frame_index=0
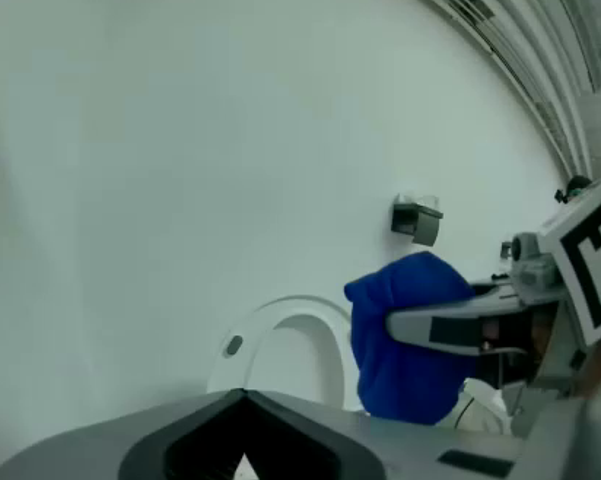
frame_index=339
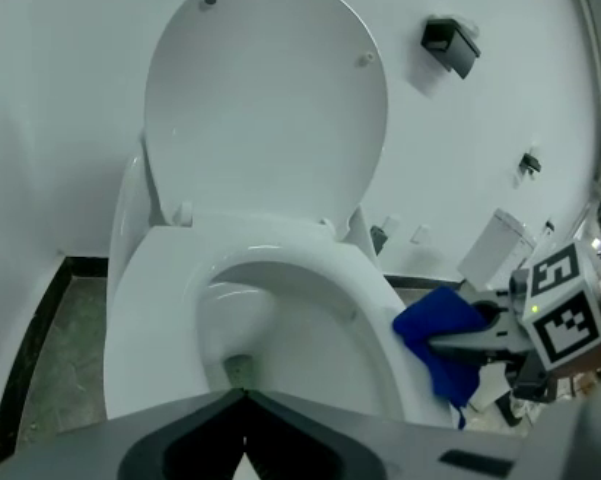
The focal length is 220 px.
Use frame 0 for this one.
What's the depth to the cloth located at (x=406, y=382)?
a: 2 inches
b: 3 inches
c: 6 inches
c: 6 inches
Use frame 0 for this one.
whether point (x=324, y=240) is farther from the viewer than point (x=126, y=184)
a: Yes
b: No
a: Yes
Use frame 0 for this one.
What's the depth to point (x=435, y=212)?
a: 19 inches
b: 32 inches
b: 32 inches
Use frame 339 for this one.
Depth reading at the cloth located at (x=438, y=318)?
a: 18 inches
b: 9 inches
b: 9 inches
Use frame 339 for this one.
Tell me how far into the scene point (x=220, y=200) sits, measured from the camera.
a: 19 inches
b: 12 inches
b: 12 inches
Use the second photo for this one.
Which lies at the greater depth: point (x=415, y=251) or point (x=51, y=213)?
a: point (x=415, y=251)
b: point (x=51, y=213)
a: point (x=415, y=251)
